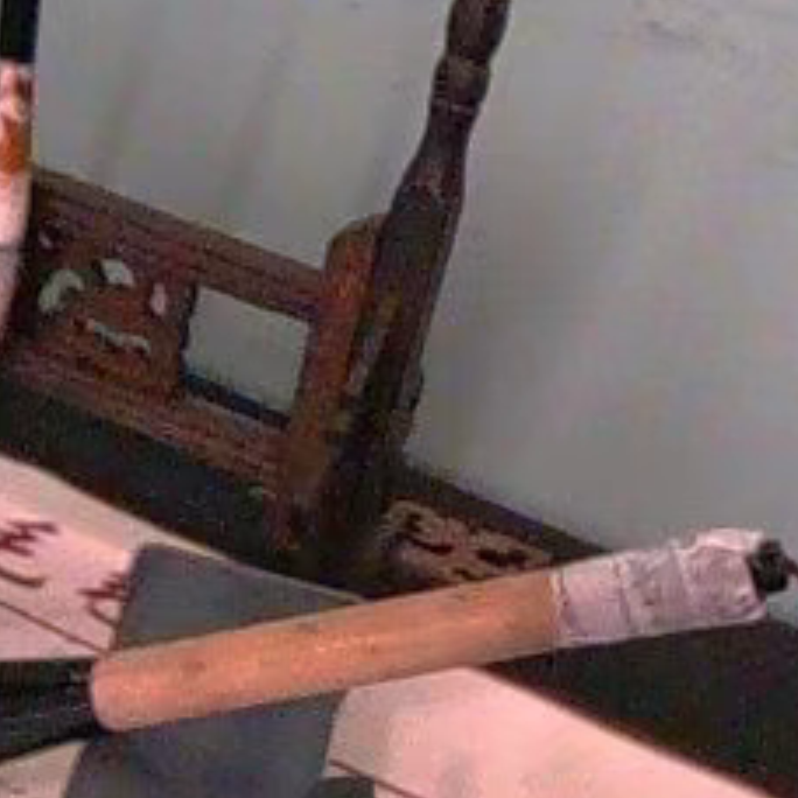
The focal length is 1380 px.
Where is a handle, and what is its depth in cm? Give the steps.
Location: (694, 582)
Edge pixels: (93, 687), (762, 570)
Size in pixels = sqrt((762 - 93)^2 + (687 - 570)^2) = 679 px
Real size ≈ 11.3 cm
Depth = focal length * real size / size in pixels = 1380 * 11.3 / 679 = 23.0 cm
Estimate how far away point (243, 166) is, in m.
0.459
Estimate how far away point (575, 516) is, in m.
0.470
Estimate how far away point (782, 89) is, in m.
0.397
